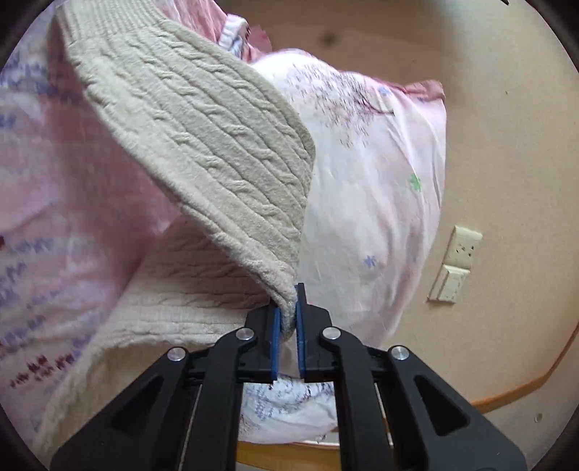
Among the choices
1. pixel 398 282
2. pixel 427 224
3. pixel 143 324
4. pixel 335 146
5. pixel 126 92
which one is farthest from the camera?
pixel 398 282

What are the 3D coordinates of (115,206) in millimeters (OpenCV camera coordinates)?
(-129, -22, 128)

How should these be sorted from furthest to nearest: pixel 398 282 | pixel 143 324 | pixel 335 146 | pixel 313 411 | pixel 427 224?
pixel 313 411 > pixel 398 282 > pixel 427 224 > pixel 335 146 > pixel 143 324

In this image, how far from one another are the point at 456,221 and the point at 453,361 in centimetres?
46.7

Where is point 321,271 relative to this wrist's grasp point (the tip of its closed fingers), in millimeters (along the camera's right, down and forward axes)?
(38, 5, 118)

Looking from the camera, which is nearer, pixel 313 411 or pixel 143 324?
pixel 143 324

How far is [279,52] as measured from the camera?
21.7 cm

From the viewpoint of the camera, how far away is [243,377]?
0.065m

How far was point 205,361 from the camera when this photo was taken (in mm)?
67

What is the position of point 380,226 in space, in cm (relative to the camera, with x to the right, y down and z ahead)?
(10.7, -1.2, 24.3)

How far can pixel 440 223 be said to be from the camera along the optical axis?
36.0cm

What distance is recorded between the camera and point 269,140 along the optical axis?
0.318ft

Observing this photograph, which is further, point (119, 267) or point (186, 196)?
point (119, 267)

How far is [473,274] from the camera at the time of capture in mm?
379

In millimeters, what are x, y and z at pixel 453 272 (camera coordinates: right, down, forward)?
(356, 78, 379)

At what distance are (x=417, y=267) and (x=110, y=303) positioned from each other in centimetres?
35.1

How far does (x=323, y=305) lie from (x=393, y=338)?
0.318 m

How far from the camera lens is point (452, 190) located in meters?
0.336

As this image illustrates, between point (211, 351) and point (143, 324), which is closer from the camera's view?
point (211, 351)

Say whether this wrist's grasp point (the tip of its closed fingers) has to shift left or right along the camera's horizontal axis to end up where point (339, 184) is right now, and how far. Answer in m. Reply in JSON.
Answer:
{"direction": "right", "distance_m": 0.054}

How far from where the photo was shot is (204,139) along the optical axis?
0.272 ft

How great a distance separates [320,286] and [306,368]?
193mm

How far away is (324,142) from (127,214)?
0.636 ft

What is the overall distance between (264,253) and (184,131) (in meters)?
0.063

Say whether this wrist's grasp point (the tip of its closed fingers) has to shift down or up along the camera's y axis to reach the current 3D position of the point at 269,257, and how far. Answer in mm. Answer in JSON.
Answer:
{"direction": "up", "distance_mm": 26}

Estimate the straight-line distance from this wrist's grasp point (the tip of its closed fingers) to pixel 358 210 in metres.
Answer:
0.145

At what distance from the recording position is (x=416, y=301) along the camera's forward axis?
41.6cm
